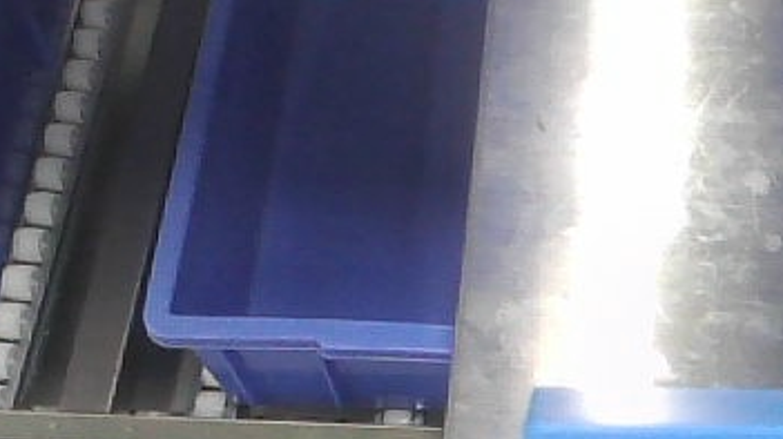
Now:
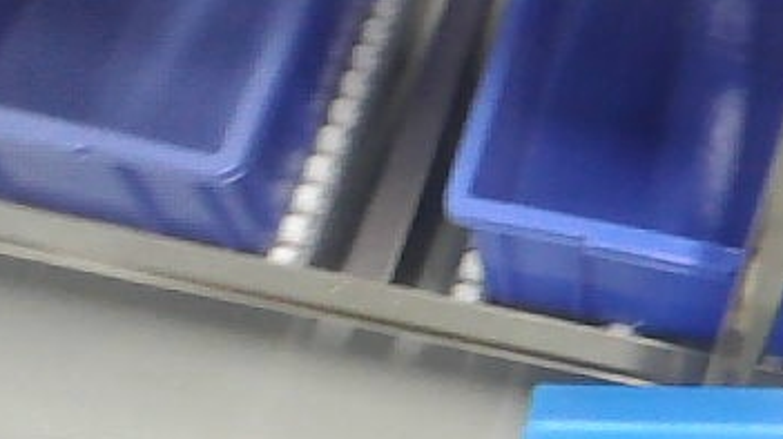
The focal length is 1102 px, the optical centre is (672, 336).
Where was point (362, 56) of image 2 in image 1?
[58, 137]
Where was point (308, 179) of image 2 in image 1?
[7, 295]
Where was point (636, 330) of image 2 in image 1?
[416, 419]
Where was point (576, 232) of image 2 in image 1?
[305, 341]
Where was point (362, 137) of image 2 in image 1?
[70, 232]
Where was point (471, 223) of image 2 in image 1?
[184, 344]
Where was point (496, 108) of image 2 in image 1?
[195, 200]
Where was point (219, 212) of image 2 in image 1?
out of view
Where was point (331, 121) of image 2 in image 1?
[27, 220]
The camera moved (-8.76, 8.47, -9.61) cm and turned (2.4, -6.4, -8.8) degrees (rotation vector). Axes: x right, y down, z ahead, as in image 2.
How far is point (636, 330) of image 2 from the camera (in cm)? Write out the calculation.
Match in image 1: (416, 419)
Lens distortion: small
Corrected for the turn = (416, 419) rotated by (-2.4, 6.4, 8.8) degrees = (529, 433)
Shift in x = 529 - 636 = -107 px
Pixels from centre = 529 - 672 = -143 px
Depth = (focal length * move right - pixels from centre * move ahead) / shift = (1102 * (-8.76) - (-143) * (-9.61)) / (-107) = (-9653.52 - 1374.23) / (-107) = -11027.75 / (-107) = 103.1 cm
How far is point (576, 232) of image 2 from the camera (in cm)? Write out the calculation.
Match in image 1: (305, 341)
Lens distortion: small
Corrected for the turn = (305, 341) rotated by (-2.4, 6.4, 8.8) degrees = (437, 341)
Shift in x = 437 - 576 = -139 px
Pixels from centre = 437 - 672 = -235 px
Depth = (focal length * move right - pixels from centre * move ahead) / shift = (1102 * (-8.76) - (-235) * (-9.61)) / (-139) = (-9653.52 - 2258.35) / (-139) = -11911.87 / (-139) = 85.7 cm
